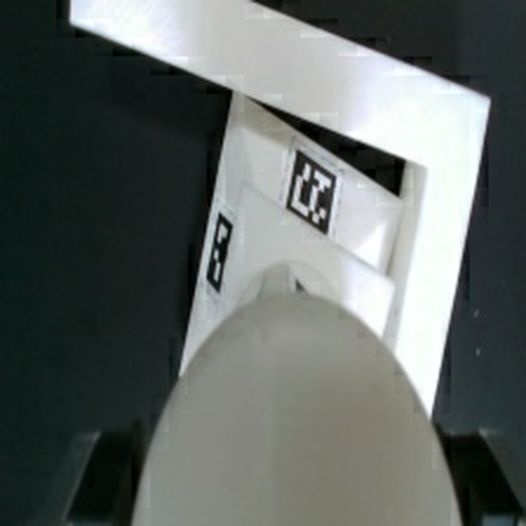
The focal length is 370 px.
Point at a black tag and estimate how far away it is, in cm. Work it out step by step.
Location: (313, 189)
Endpoints: (289, 187), (335, 196)
Apparent span = √((335 − 289)² + (196 − 187)²) = 47 px
True span ≈ 2.1 cm
Distance = focal length × true span / apparent span = 370 × 2.1 / 47 = 16.5 cm
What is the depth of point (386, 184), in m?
0.180
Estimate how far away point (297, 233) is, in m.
0.126
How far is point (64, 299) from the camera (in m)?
0.202
